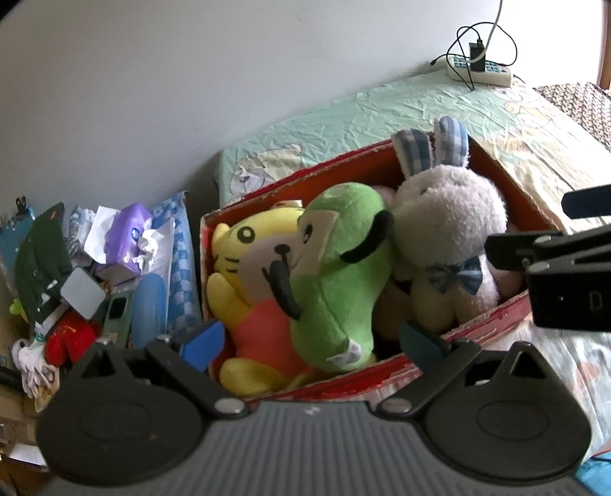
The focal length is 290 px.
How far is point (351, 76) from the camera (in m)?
0.543
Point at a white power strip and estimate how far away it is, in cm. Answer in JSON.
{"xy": [497, 74], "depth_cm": 45.1}
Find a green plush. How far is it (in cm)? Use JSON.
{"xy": [340, 250], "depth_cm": 16.5}
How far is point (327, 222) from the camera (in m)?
0.174
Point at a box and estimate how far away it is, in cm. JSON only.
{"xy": [374, 166], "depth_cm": 27.0}
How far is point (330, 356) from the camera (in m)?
0.156
